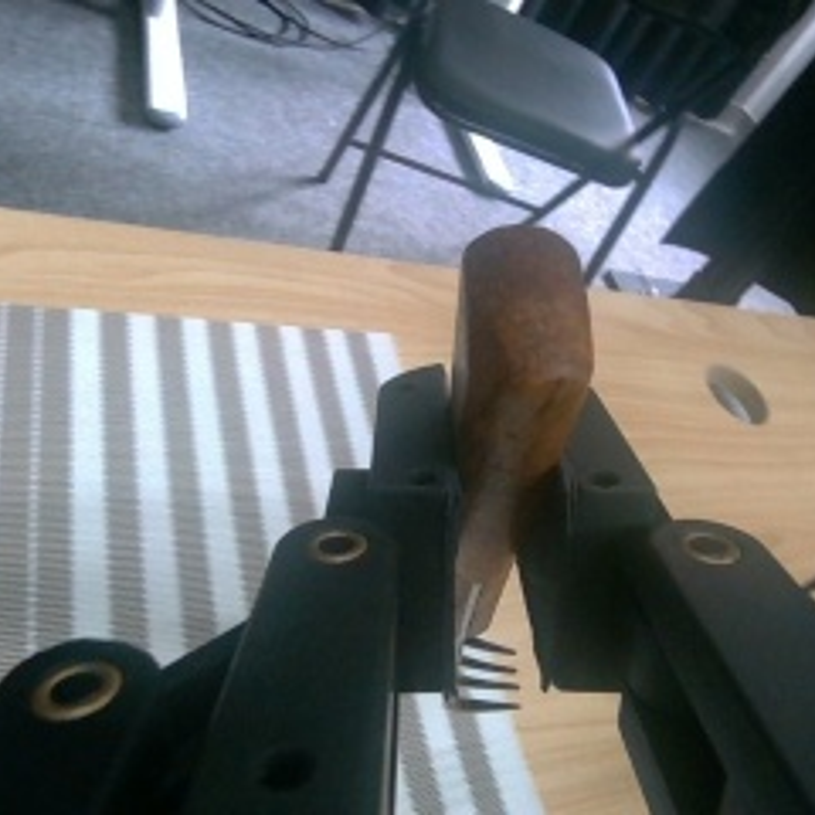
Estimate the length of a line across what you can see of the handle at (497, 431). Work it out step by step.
Actual size ≈ 1.3 cm
Edges: (456, 431), (572, 431)
Size in the image = 572 - 456 = 116 px
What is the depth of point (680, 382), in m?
0.467
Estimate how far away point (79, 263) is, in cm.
32.7
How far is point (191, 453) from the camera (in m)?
0.292
